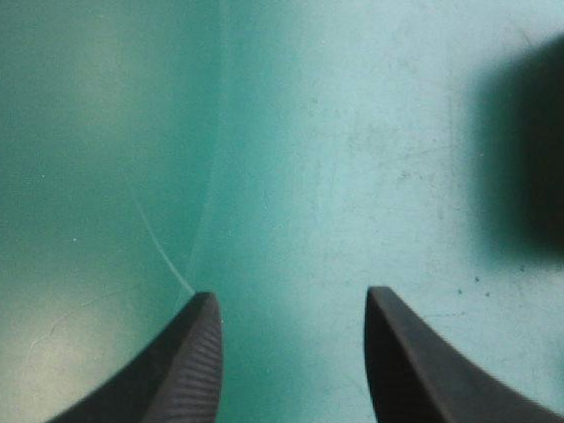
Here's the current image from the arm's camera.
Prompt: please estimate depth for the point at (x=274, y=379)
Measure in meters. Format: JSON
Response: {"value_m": 0.291}

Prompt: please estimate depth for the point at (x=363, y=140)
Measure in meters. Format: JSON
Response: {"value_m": 0.330}

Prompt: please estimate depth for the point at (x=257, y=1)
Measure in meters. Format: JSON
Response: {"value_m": 0.355}

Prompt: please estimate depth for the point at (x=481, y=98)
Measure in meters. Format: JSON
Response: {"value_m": 0.339}

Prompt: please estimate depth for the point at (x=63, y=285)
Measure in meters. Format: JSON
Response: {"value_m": 0.303}

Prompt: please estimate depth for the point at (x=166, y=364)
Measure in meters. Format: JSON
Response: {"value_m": 0.085}

